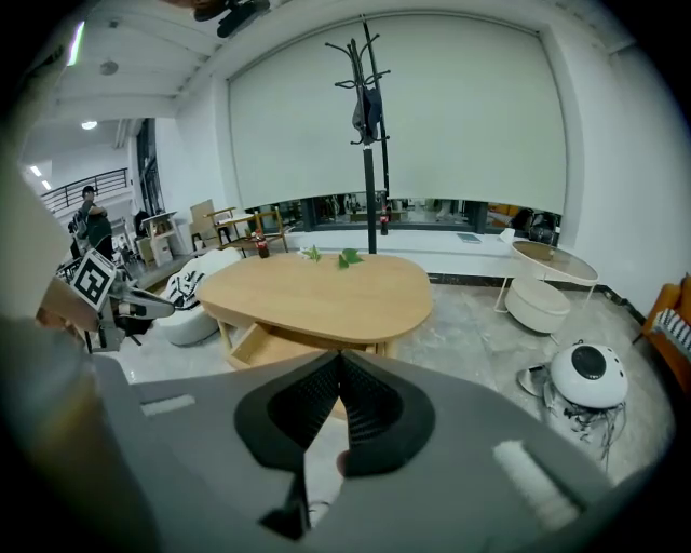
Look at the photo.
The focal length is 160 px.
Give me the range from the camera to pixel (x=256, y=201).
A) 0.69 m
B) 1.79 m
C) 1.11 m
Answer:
B
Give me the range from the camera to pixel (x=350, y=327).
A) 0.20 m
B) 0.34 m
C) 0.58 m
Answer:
B
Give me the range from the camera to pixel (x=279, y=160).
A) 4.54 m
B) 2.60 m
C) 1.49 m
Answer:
C
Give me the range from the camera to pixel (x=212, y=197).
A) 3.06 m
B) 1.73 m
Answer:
B
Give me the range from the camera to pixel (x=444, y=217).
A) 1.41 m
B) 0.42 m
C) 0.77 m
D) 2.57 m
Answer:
A
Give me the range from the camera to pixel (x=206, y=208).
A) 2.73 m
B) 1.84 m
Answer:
B
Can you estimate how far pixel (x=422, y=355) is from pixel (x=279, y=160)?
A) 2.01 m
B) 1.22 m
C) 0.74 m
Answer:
A
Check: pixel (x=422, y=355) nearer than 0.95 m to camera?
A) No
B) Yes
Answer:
B
